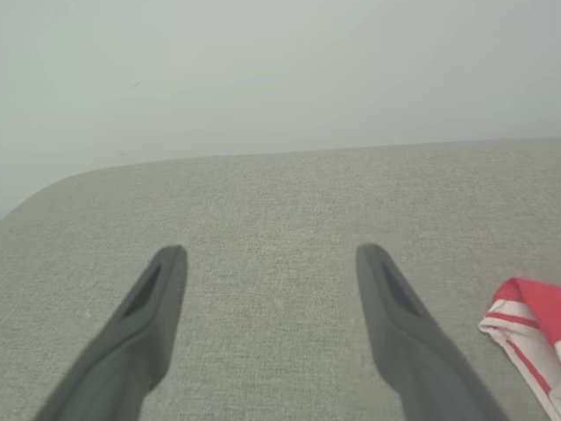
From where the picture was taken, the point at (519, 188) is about 33cm away.
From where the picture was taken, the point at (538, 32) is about 54cm away.
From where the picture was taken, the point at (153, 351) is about 8cm away.
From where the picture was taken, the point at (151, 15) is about 60cm away.
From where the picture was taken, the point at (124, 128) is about 70cm away.
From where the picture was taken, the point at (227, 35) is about 60cm away.
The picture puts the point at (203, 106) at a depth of 66cm.
